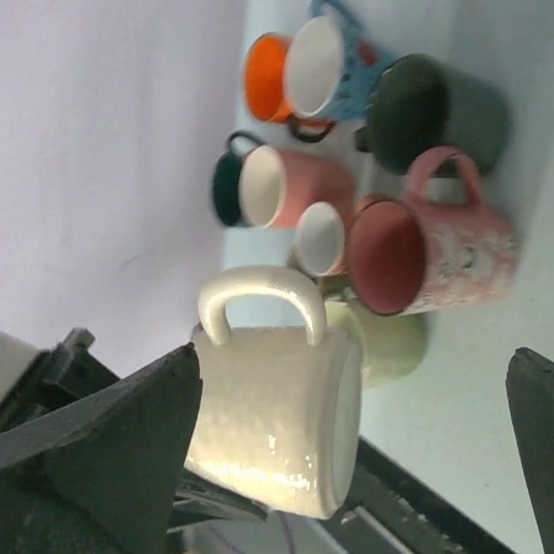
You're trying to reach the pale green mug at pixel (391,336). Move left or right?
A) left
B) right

B

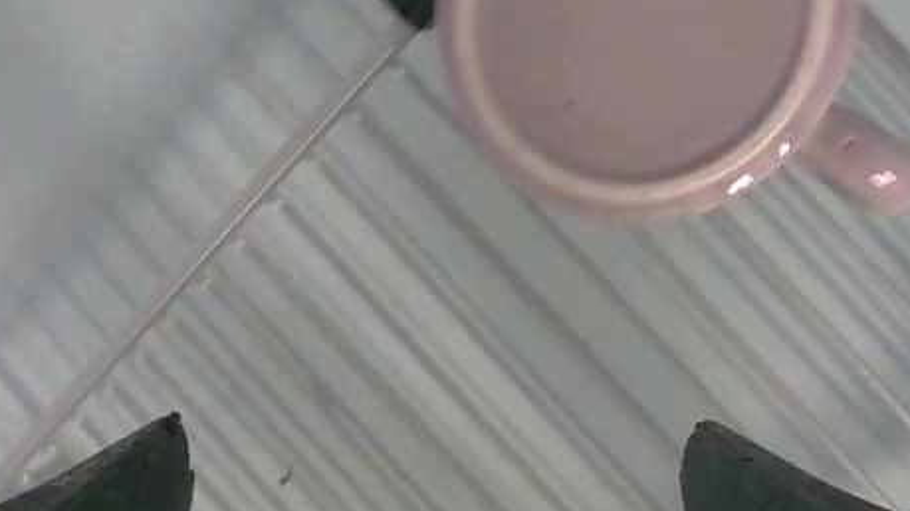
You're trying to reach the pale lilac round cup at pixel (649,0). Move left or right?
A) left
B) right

B

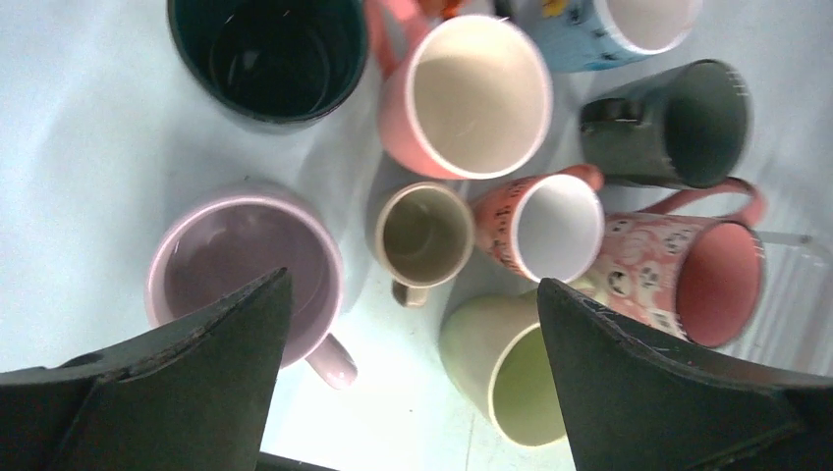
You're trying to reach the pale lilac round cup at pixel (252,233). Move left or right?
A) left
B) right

A

